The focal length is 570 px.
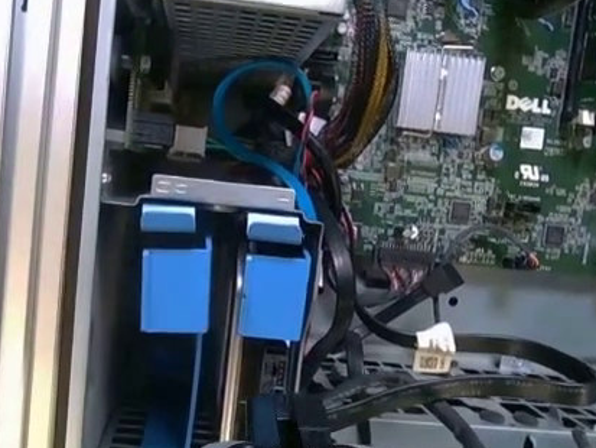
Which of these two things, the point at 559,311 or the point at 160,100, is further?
the point at 559,311

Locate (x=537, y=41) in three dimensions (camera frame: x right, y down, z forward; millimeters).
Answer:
(129, -99, 327)

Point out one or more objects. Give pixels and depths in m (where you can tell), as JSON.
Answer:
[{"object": "bright blue plastic bracket", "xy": [175, 291], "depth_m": 0.171}, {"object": "small white plug", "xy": [435, 349]}]

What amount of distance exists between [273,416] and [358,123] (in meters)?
0.14

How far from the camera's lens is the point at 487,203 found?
331 millimetres

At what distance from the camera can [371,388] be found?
0.648 ft

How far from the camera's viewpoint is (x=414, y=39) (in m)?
0.32

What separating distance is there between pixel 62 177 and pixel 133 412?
0.438 ft

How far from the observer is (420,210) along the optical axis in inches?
12.80

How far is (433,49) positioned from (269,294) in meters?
0.20

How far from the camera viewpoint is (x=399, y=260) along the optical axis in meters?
0.32

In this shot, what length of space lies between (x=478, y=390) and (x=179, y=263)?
0.11 m

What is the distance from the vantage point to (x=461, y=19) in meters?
0.32

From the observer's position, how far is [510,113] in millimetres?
329

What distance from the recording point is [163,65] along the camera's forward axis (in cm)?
19.5

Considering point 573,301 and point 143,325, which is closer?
point 143,325

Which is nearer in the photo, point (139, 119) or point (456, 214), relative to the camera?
point (139, 119)

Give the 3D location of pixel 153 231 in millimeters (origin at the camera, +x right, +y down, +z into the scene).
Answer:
(-44, 2, 170)
